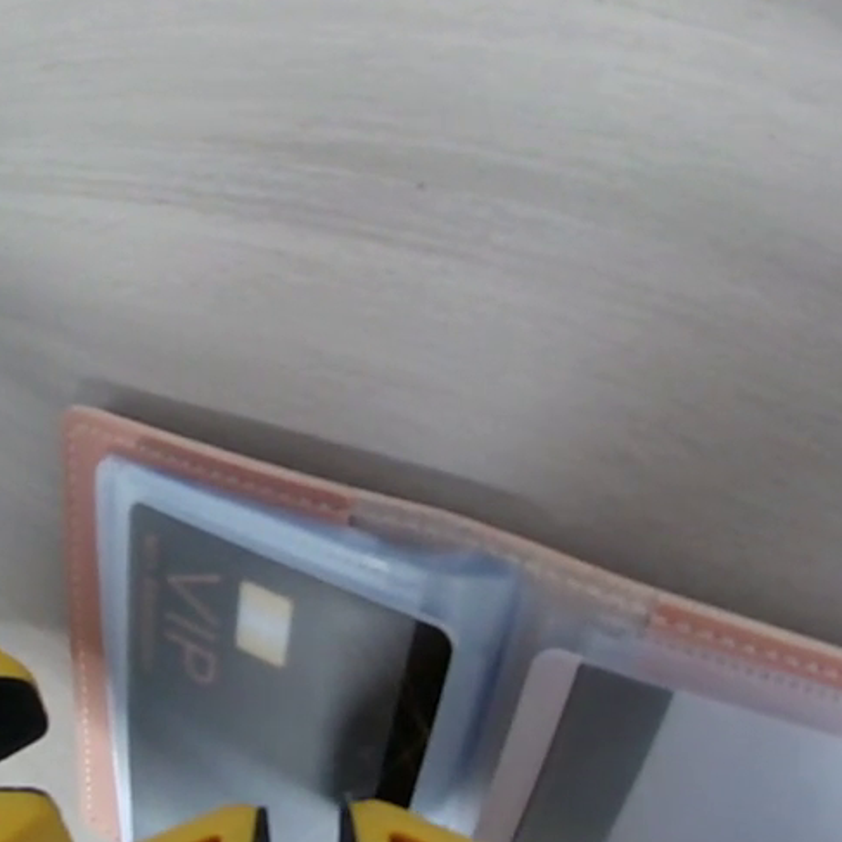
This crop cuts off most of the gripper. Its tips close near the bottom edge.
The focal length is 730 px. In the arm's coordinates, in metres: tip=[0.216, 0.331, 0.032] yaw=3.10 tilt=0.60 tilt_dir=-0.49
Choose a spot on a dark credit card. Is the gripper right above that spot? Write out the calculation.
Dark credit card: pixel (287, 682)
Going straight down, the gripper lands at: (376, 790)
Gap right in the image ≈ -0.016 m
Gap up in the image ≈ 0.014 m
Image right, in the arm's axes = (cos(yaw), sin(yaw)) = (cos(3.10), sin(3.10)) = (-0.999, 0.042)
Image up, in the arm's axes = (-sin(yaw), cos(yaw)) = (-0.042, -0.999)
Move = gap right × image right + gap up × image up = -0.016 × (-0.999, 0.042) + 0.014 × (-0.042, -0.999) = (0.015, -0.015) m
Target = tip + move = (0.216, 0.331) + (0.015, -0.015) = (0.231, 0.316) m
Length of the move = √(0.015² + (-0.015)²) = 0.021 m
Lined up (within 0.02 m)? 0.021 ≥ 0.02, so no
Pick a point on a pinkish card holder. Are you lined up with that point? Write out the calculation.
Pinkish card holder: pixel (82, 633)
Going straight down, the gripper lands at: (376, 790)
Gap right in the image ≈ -0.074 m
Gap up in the image ≈ 0.004 m
Image right, in the arm's axes = (cos(yaw), sin(yaw)) = (cos(3.10), sin(3.10)) = (-0.999, 0.042)
Image up, in the arm's axes = (-sin(yaw), cos(yaw)) = (-0.042, -0.999)
Move = gap right × image right + gap up × image up = -0.074 × (-0.999, 0.042) + 0.004 × (-0.042, -0.999) = (0.074, -0.007) m
Target = tip + move = (0.216, 0.331) + (0.074, -0.007) = (0.290, 0.324) m
Length of the move = √(0.074² + (-0.007)²) = 0.074 m
Lined up (within 0.02 m)? 0.074 ≥ 0.02, so no
